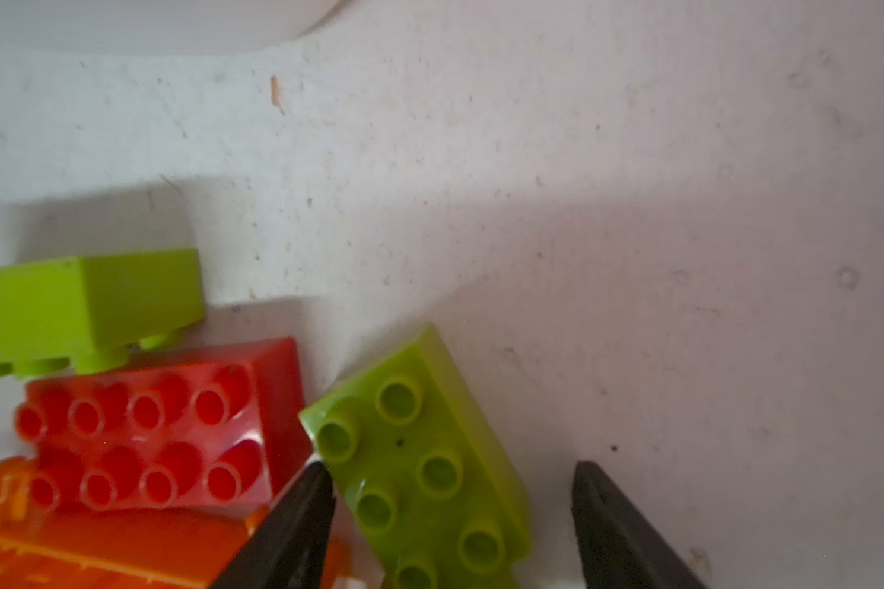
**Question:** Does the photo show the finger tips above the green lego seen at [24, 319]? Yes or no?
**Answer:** No.

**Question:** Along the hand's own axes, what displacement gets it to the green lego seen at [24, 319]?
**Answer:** Move 8.7 centimeters to the left, 3.9 centimeters up and 0.8 centimeters forward.

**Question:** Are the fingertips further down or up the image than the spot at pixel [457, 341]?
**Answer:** In the image, the fingertips appear further down.

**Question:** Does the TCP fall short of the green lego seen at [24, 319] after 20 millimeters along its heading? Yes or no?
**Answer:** no

